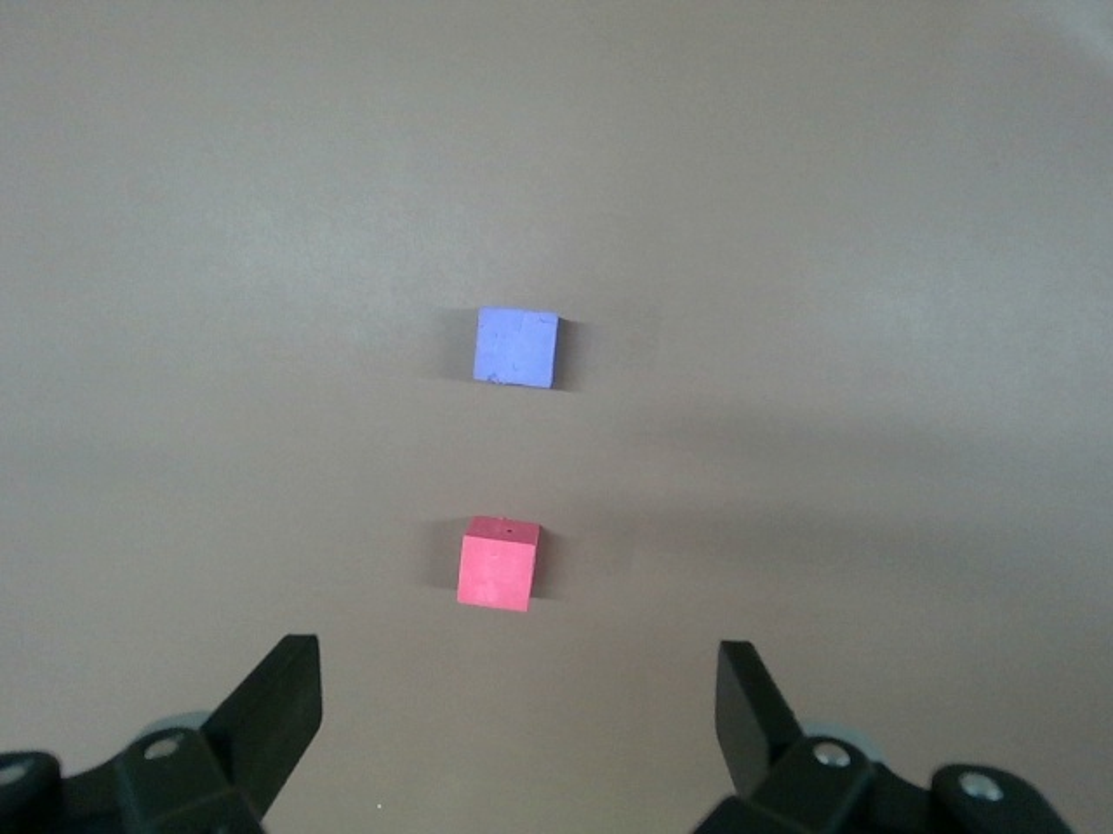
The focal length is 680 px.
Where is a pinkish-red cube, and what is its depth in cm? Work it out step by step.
Pixel: (499, 546)
Edges: (490, 607), (504, 520)
Span in pixels = sqrt((504 - 490)**2 + (607 - 520)**2) = 88 px
Real span ~ 7.6 cm
Distance = focal length * real span / span in pixels = 680 * 7.6 / 88 = 58.7 cm
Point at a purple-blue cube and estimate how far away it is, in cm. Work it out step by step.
Pixel: (515, 339)
Edges: (477, 343), (555, 350)
Span in pixels = sqrt((555 - 477)**2 + (350 - 343)**2) = 78 px
Real span ~ 6.1 cm
Distance = focal length * real span / span in pixels = 680 * 6.1 / 78 = 53.2 cm
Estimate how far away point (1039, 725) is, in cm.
62.7
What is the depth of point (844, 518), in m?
0.605
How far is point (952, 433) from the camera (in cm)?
59.4
